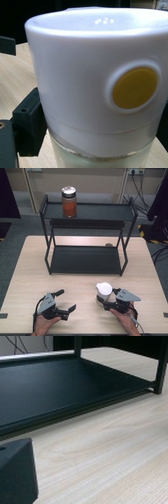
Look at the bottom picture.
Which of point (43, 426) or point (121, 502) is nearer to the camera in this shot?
point (121, 502)

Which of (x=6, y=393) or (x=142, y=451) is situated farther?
(x=6, y=393)

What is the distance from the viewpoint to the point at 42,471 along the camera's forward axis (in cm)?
20.6

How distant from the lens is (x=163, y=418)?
30.2 cm

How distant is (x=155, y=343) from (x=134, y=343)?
0.136 m

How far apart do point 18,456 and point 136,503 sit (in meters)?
0.112

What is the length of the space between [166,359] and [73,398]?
140 mm

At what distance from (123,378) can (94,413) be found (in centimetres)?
12.6

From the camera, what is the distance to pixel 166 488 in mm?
186

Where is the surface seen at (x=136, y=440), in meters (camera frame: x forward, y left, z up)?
(0.251, -0.052, -0.021)

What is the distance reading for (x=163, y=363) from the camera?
35.0 centimetres

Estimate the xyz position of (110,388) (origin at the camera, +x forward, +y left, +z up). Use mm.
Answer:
(366, -38, 44)

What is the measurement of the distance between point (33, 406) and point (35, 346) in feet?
5.050

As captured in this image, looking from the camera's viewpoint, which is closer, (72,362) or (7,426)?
(7,426)

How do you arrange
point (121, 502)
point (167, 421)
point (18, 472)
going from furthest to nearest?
point (167, 421) → point (121, 502) → point (18, 472)

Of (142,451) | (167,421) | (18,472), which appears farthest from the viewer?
(167,421)

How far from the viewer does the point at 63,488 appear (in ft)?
0.616

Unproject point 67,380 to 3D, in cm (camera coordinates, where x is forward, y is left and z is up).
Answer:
(39.1, 2.1, 5.8)

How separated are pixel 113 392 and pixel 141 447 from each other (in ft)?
0.435

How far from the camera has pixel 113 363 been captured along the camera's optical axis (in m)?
0.527

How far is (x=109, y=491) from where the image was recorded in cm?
18.4

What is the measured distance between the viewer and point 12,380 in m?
0.384

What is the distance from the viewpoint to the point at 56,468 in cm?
21.0
